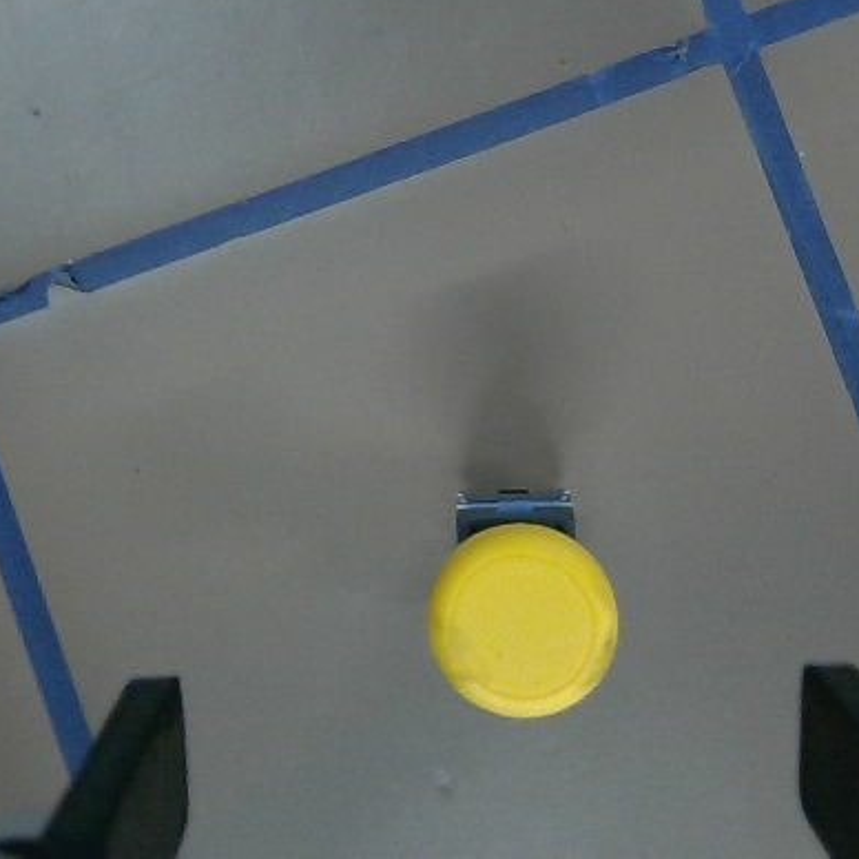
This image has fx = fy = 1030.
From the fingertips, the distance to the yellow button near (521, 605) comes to 7.0 cm.
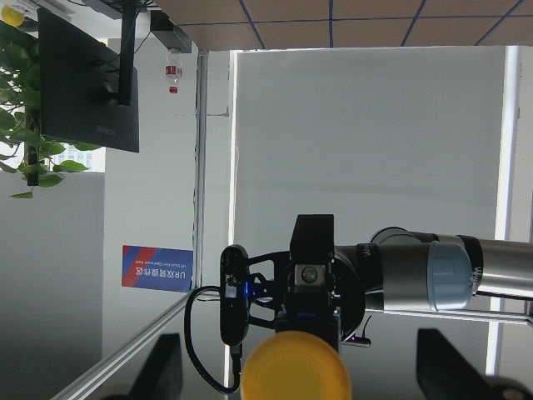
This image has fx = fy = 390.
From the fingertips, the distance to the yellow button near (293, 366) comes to 1.4 cm.
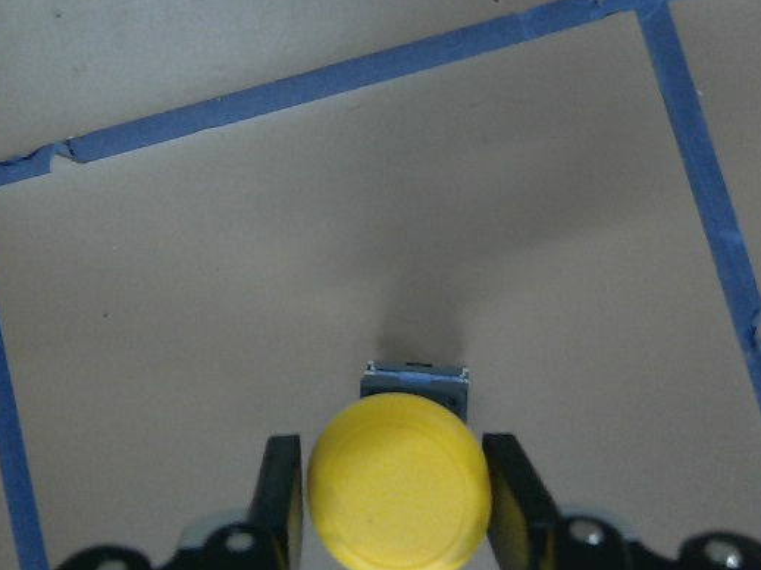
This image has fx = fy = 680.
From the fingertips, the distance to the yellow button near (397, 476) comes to 1.6 cm.
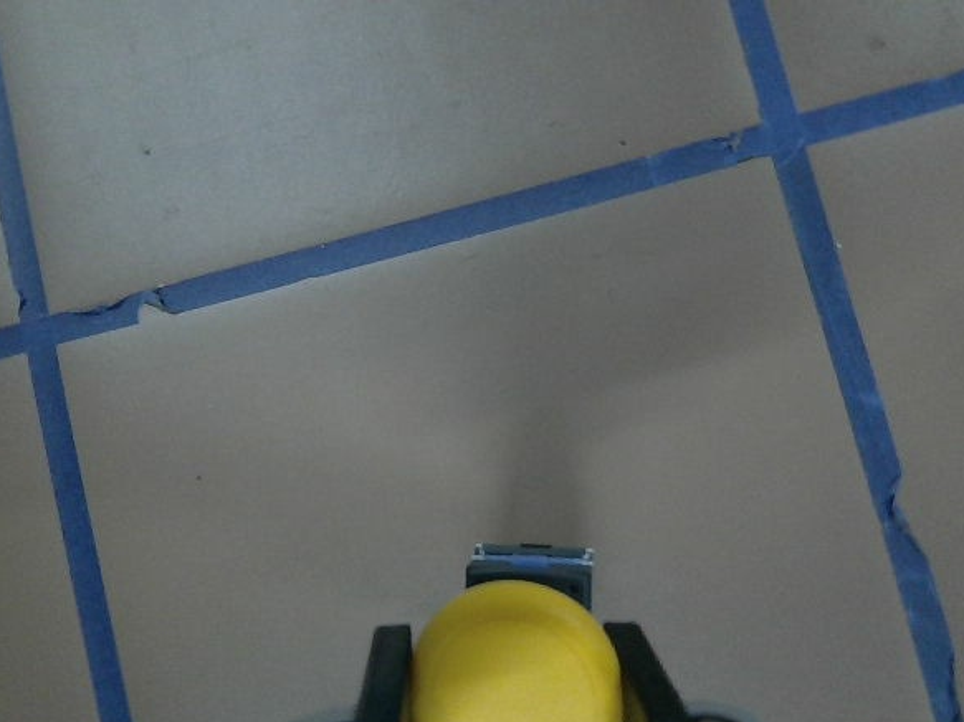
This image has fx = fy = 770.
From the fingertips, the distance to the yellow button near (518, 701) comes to 2.0 cm.
